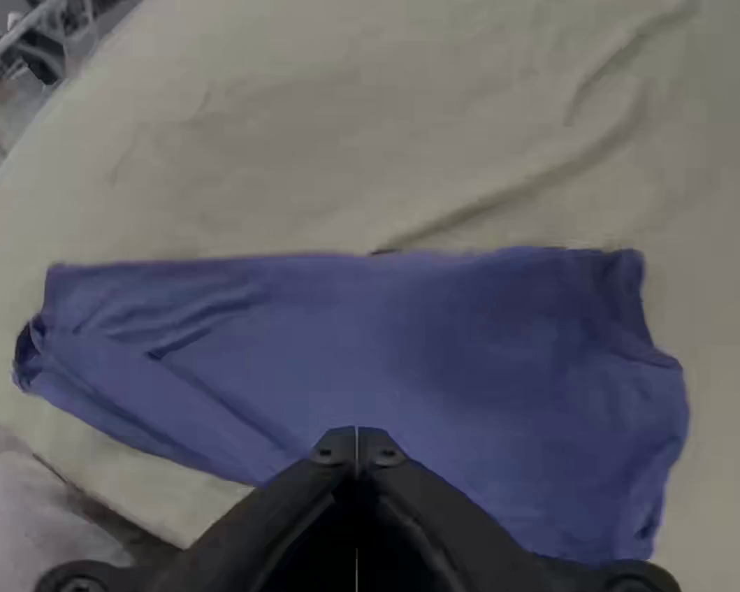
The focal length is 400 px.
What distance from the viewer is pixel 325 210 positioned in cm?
33.5

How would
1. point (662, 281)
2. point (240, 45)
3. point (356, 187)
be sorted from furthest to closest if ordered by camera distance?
point (240, 45), point (356, 187), point (662, 281)

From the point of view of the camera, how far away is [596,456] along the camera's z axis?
0.661 feet

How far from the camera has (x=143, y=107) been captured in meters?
0.540

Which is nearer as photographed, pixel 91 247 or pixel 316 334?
pixel 316 334

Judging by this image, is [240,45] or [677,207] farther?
[240,45]

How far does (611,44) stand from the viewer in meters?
0.337

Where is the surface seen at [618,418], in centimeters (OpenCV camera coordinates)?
(15.1, 7.7, 20.6)

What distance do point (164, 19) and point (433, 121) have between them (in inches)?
36.72

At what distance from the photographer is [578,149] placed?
0.968 feet

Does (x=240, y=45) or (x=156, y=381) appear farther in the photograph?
(x=240, y=45)

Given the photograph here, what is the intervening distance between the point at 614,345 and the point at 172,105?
628mm

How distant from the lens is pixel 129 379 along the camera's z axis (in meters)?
0.296

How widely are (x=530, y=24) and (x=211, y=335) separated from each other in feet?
1.615

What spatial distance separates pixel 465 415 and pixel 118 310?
0.316 m

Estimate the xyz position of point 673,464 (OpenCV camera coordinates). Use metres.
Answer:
(0.187, 0.108, 0.186)

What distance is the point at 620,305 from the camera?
227 mm

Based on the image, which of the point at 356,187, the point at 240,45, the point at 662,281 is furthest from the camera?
the point at 240,45

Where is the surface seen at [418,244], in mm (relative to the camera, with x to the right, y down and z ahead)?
(37, -39, 298)

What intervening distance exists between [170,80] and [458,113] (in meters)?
0.516

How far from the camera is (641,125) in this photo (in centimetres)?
28.7

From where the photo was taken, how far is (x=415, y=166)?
0.331 meters

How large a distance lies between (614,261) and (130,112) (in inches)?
28.36
